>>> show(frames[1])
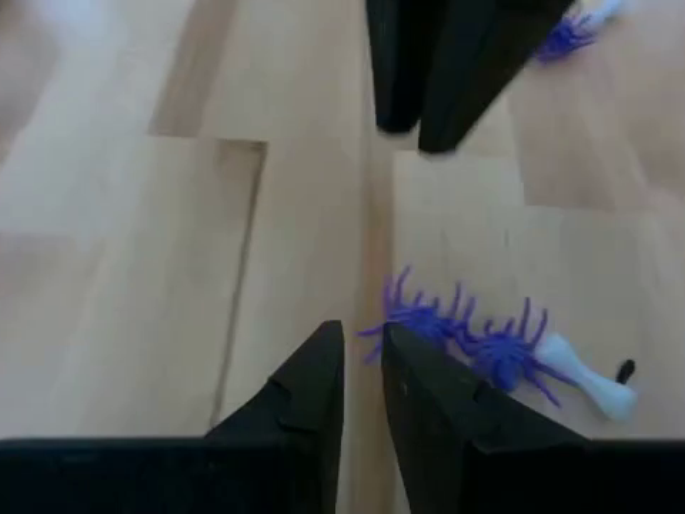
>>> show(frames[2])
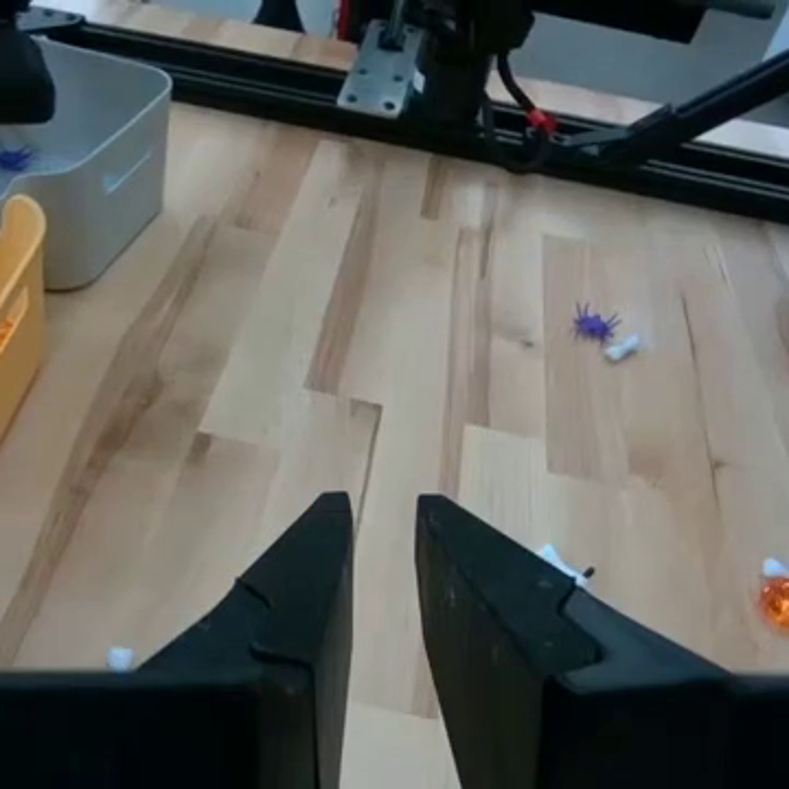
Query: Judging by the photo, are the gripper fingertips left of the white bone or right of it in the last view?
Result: left
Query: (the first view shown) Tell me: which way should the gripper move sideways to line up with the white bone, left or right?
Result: right
